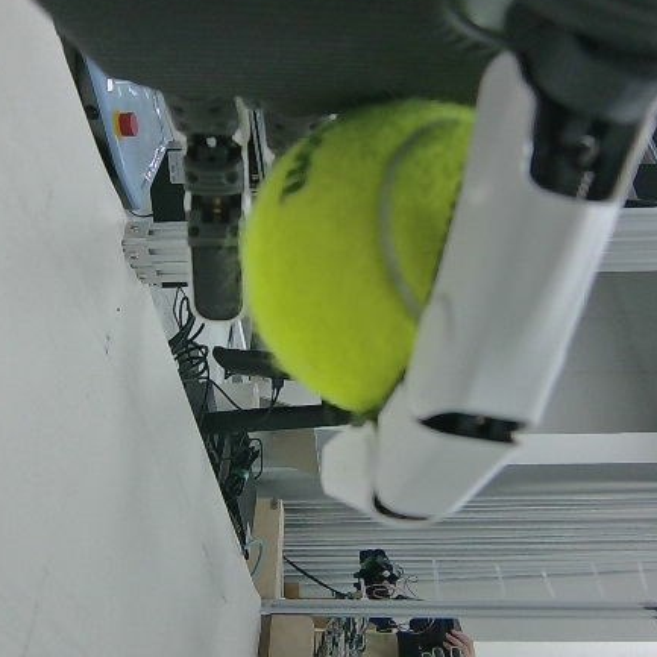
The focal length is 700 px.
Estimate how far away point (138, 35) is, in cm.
8.8
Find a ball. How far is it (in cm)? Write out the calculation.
Location: (358, 257)
Edges: (298, 380), (386, 104)
Span in pixels = √((386 − 298)² + (380 − 104)²) = 290 px
True span ≈ 4.5 cm
Distance from the camera = focal length × true span / span in pixels = 700 × 4.5 / 290 = 10.9 cm
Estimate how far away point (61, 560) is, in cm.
56.1
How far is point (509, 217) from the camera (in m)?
0.077
